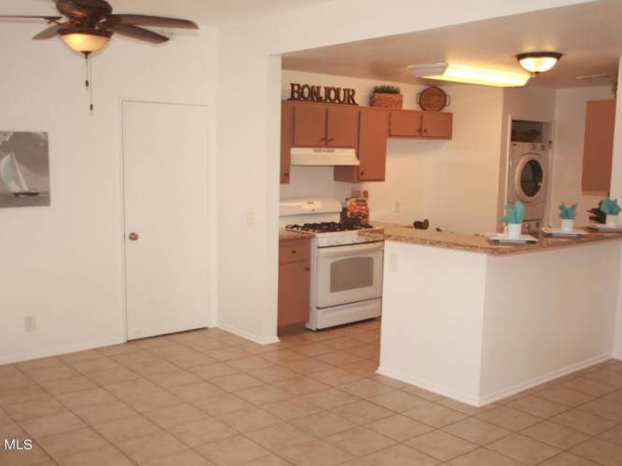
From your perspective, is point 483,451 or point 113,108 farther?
point 113,108

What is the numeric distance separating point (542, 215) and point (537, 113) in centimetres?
121

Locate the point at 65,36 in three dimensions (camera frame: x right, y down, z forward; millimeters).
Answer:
(-1168, -935, 3036)

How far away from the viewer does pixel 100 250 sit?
5.22m

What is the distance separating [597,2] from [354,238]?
3279mm

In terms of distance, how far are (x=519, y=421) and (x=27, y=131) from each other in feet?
13.1

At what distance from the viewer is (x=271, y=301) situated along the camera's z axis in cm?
544

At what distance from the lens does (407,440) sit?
364 centimetres

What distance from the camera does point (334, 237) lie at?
5853 mm

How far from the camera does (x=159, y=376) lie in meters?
4.62

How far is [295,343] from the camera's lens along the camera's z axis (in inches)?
217

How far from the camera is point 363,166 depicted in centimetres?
647

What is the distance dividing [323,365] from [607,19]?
3070mm

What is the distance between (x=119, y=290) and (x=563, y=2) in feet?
13.0

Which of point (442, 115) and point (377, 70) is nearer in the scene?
point (377, 70)

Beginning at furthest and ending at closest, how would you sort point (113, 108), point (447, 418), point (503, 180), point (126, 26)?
point (503, 180), point (113, 108), point (447, 418), point (126, 26)

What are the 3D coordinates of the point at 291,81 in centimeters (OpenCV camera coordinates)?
(-19, -150, 626)

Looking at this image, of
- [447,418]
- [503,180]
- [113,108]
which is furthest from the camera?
[503,180]

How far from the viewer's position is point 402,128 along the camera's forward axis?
6.81 meters

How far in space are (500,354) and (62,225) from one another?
3418mm

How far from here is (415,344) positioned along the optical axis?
4507mm

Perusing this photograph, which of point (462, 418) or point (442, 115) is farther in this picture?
point (442, 115)

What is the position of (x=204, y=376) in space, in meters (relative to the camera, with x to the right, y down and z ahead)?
(-0.78, 1.05, 4.66)
